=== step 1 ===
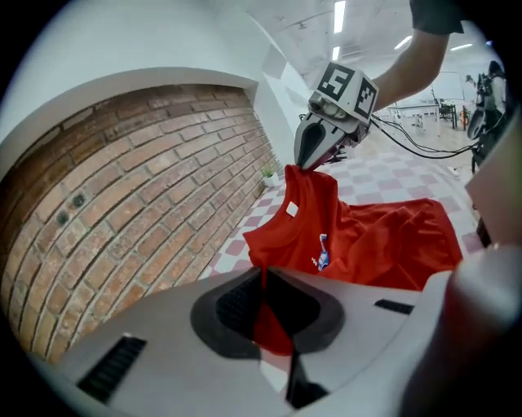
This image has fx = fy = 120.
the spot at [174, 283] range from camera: 0.320 m
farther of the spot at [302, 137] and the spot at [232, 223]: the spot at [232, 223]
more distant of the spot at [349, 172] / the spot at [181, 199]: the spot at [349, 172]
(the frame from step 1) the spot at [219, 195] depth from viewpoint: 0.514 m
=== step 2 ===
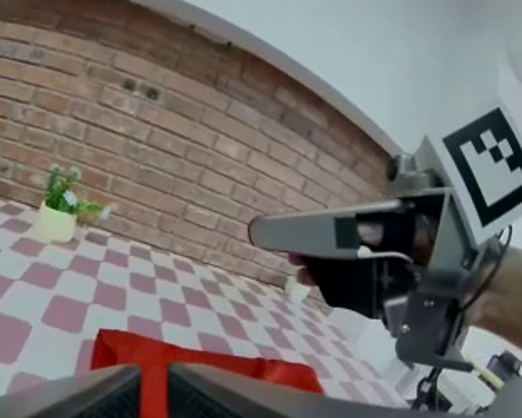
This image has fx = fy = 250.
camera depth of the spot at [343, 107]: 0.868 m
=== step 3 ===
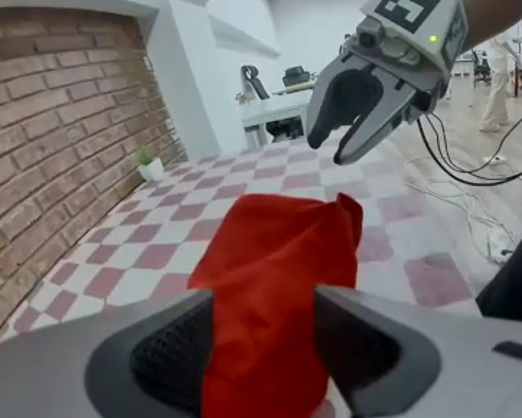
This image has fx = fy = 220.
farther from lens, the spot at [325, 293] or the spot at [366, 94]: the spot at [366, 94]
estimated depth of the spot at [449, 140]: 1.893 m
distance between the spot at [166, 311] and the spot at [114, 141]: 0.801 m
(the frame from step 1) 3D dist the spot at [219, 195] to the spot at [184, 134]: 0.291 m
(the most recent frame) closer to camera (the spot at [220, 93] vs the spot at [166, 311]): the spot at [166, 311]
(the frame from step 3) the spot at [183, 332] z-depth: 0.080 m
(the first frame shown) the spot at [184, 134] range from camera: 0.397 m
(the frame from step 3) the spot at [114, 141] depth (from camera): 0.664 m
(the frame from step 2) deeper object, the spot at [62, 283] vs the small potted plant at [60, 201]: the small potted plant at [60, 201]
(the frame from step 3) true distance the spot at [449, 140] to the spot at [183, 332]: 2.902 m
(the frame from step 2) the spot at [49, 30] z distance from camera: 0.478 m
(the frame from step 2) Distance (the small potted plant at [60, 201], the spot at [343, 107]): 0.882 m
